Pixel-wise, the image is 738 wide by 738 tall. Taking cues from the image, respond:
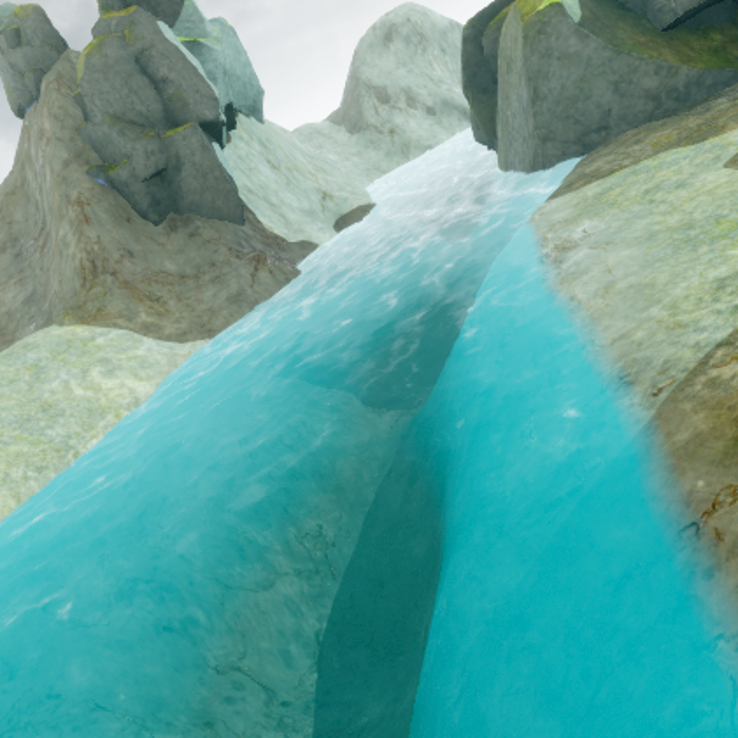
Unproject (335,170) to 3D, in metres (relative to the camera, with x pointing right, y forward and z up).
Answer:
(-2.43, 38.54, 13.87)

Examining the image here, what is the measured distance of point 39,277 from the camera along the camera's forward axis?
2683 centimetres

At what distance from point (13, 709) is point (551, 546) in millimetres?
10922

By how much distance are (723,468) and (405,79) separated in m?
56.4

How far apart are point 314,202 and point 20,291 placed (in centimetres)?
1684

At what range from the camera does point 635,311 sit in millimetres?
8913

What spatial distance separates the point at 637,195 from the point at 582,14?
380 inches

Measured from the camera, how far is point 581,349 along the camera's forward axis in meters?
9.21

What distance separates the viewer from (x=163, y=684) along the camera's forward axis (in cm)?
1185

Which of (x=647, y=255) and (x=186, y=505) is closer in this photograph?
(x=647, y=255)

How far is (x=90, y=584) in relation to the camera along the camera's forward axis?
42.9 ft

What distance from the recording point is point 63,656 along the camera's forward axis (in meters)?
11.6

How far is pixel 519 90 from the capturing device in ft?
69.0

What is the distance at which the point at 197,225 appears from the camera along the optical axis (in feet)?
86.3

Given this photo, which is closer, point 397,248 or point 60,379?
point 60,379

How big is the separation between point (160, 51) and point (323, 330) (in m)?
15.9

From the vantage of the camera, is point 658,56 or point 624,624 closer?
point 624,624

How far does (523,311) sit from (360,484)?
8025 mm

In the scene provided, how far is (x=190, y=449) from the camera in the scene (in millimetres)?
16615

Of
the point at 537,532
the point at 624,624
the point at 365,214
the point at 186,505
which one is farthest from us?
the point at 365,214

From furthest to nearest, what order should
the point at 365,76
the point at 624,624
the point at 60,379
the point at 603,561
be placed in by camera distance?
1. the point at 365,76
2. the point at 60,379
3. the point at 603,561
4. the point at 624,624

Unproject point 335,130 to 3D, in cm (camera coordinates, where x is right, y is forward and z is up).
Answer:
(-346, 5487, 2380)

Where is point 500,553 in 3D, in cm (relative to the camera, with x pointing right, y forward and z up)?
(172, 779, -244)
